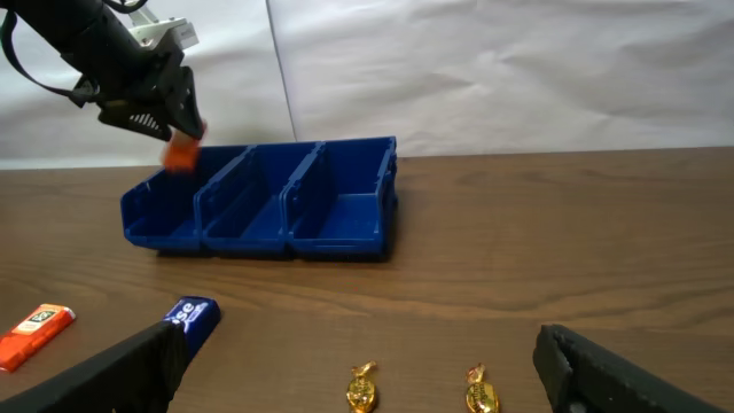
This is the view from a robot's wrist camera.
[request] How far should you strafe to line up with the blue box at 256,221? A rough figure will do.
[reply] The left/right displacement of the blue box at 256,221 relative to the tool tip is 15 cm to the left.
[request] How much more forward travel do the fingers need to be level with the blue box at 256,221? A rough figure will do.
[reply] The blue box at 256,221 lies ahead of the gripper tips, along the gripper axis, by 34 cm.
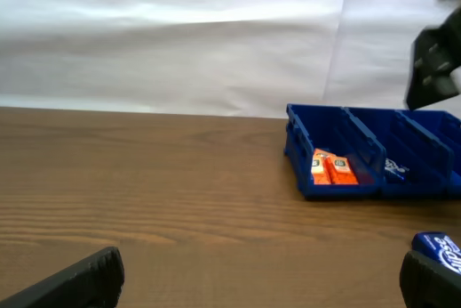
[request] How far should you strafe to line up with the dark blue pack at 433,243? A rough figure will do.
[reply] The left/right displacement of the dark blue pack at 433,243 relative to the tool tip is 18 cm to the right.
[request] How much more forward travel do the fingers need to be level with the blue three-bin tray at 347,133? A rough figure will do.
[reply] The blue three-bin tray lies ahead of the gripper tips, along the gripper axis, by 36 cm.
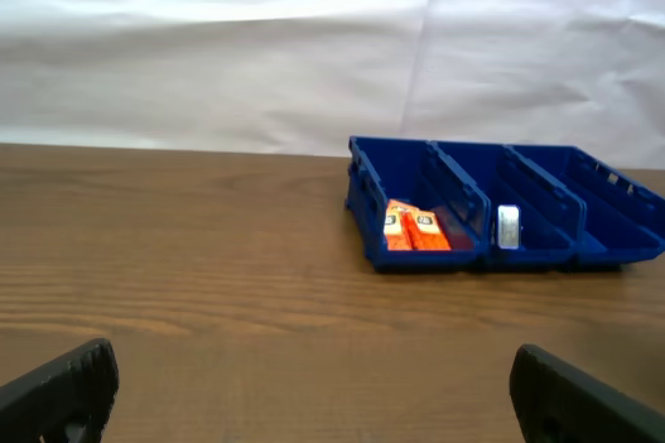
[request] How far should you strafe to line up with the blue tray at 458,178? A rough figure will do.
[reply] The left/right displacement of the blue tray at 458,178 relative to the tool tip is 13 cm to the right.
[request] How much more forward travel do the fingers need to be level with the blue tray at 458,178? A rough figure will do.
[reply] The blue tray at 458,178 lies ahead of the gripper tips, along the gripper axis, by 32 cm.
